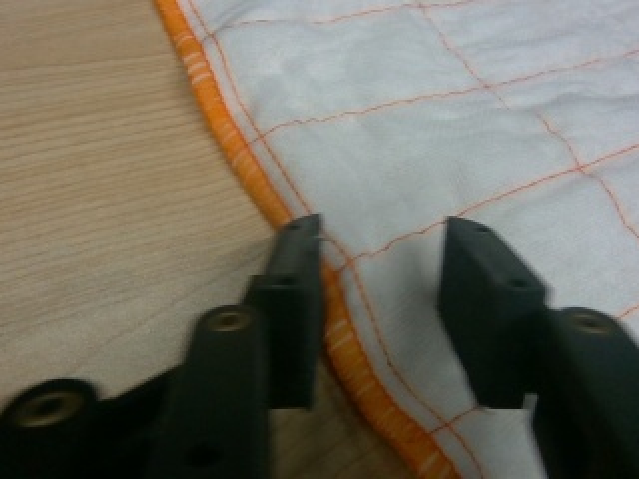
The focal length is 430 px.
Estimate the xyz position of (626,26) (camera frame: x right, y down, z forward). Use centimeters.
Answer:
(12.5, -8.7, 16.9)

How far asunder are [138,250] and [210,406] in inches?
2.68

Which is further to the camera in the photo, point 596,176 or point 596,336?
point 596,176

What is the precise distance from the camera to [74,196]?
0.12 metres

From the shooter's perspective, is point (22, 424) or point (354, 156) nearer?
point (22, 424)

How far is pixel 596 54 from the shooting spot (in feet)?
0.52

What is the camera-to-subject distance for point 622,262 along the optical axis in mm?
118

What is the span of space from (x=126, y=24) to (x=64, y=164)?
59mm

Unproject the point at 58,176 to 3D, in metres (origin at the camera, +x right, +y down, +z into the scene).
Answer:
(-0.070, -0.017, 0.120)

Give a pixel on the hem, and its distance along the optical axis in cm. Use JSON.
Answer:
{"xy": [250, 164], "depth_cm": 12.5}

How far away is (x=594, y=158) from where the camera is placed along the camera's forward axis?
0.443 ft

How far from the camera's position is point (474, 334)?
7.9cm

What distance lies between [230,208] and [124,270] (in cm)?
3.0

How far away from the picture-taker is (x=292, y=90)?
0.458 feet

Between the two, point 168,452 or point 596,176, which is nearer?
point 168,452

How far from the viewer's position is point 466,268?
0.272 feet

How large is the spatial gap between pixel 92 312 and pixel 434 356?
8.0 centimetres

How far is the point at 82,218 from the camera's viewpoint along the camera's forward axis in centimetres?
11.4
